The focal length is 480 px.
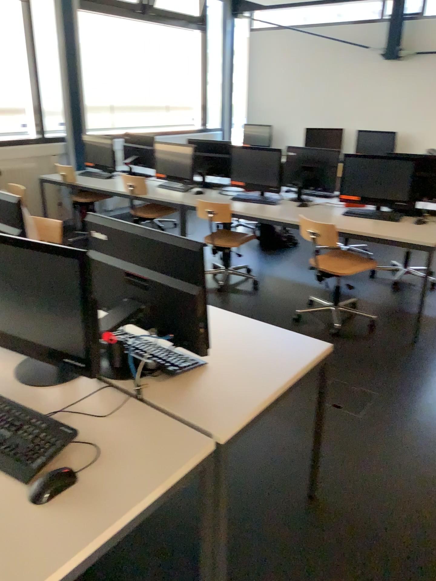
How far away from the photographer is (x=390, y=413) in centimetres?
264

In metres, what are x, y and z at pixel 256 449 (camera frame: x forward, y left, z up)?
(2.33, -0.19, -0.80)

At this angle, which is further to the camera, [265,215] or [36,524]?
[265,215]

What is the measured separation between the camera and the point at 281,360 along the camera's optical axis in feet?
5.67

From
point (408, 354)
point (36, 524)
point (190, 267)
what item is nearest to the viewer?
point (36, 524)

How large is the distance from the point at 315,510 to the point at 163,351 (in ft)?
3.28

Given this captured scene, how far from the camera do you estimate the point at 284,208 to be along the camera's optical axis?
4078 millimetres

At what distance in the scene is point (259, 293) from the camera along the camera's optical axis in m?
4.23

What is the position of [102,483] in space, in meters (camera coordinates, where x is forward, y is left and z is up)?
(1.15, 0.27, -0.47)

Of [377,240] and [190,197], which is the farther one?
[190,197]

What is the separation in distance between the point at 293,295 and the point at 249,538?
2.55 metres

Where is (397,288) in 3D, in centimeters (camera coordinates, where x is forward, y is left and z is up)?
(410, -153, -3)

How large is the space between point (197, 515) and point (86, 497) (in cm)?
98

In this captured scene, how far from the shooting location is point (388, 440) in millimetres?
2434

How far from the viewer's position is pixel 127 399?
4.88 ft

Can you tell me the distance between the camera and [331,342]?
345 centimetres

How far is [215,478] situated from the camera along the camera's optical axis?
1408 mm

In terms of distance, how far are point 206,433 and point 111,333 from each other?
0.46 m

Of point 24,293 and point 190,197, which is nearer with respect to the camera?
point 24,293

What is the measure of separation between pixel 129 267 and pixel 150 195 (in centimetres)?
310

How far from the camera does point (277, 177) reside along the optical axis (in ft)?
15.0

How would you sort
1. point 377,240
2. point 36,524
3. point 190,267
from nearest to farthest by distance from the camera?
point 36,524 → point 190,267 → point 377,240

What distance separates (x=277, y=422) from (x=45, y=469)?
160 cm
